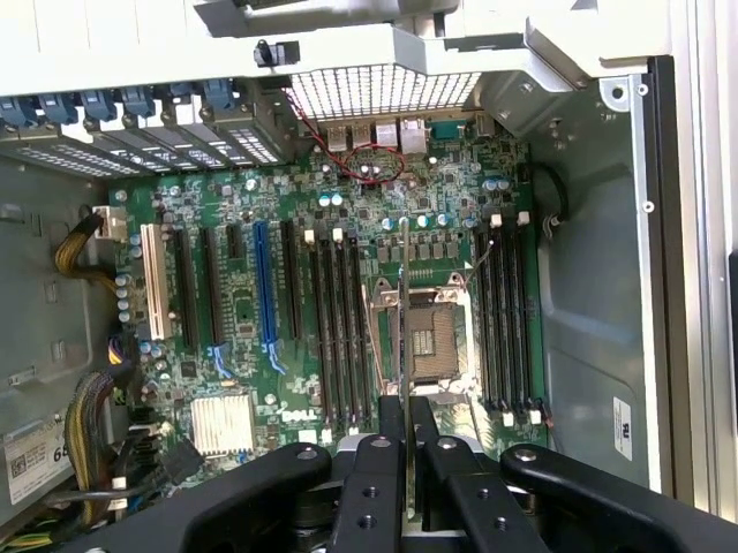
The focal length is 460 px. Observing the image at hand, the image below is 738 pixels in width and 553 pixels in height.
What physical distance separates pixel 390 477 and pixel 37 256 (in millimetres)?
289

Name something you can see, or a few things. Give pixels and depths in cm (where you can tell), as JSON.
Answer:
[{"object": "processor socket", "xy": [428, 340], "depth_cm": 35.0}, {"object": "ram", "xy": [404, 311]}]

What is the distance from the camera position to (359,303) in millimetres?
347

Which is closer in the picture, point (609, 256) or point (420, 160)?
point (609, 256)

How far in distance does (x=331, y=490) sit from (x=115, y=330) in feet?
1.028

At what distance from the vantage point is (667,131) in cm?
19.4

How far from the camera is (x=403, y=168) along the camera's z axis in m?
0.345

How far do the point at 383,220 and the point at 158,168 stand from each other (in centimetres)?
16.9

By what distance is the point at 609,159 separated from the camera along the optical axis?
0.735 feet

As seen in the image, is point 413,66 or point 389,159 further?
point 389,159

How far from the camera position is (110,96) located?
0.740 ft

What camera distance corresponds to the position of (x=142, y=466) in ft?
1.154

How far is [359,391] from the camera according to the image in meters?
0.350

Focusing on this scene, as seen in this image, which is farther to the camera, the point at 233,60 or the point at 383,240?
the point at 383,240

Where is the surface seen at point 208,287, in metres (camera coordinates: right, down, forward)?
(-0.122, 0.004, 0.345)

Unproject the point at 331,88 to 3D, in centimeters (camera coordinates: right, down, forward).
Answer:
(-2.1, -10.9, 25.4)

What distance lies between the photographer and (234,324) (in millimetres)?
352

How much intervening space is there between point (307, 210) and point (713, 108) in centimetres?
25.0
